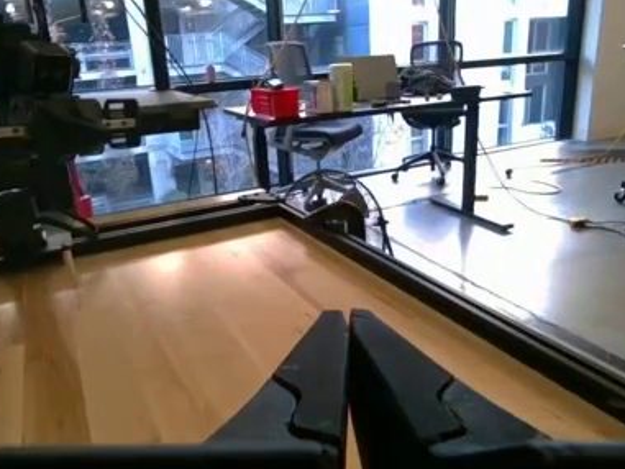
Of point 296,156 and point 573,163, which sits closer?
point 296,156

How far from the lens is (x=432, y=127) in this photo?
3.75 meters

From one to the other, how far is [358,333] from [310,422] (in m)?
0.03

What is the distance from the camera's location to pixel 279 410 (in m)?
0.07

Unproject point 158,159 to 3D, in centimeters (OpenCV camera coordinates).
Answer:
(-99.6, -47.8, 342.4)

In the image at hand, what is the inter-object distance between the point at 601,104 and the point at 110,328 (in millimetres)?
5530

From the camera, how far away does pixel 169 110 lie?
1.19 meters

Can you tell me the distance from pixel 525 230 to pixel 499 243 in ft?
0.94

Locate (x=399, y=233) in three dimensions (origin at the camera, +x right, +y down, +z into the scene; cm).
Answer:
(52.5, -0.2, 326.9)

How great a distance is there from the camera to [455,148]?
429.2 cm

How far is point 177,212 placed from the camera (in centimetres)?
82.1

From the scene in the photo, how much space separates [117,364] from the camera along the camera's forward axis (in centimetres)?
45.4

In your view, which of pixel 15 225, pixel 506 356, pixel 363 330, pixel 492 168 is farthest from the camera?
pixel 492 168

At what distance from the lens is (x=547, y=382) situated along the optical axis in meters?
0.41

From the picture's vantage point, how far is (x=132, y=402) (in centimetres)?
40.3

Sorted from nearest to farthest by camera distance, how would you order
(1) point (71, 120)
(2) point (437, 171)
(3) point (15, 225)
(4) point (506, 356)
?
(4) point (506, 356), (1) point (71, 120), (3) point (15, 225), (2) point (437, 171)

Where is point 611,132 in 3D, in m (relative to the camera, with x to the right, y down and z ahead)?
(2.840, -0.974, 5.160)

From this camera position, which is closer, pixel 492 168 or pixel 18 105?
pixel 18 105

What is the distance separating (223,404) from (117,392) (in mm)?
90

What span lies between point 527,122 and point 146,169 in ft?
11.46

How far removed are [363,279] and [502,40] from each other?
4.67 m

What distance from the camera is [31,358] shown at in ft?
1.53

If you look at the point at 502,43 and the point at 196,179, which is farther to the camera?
the point at 502,43
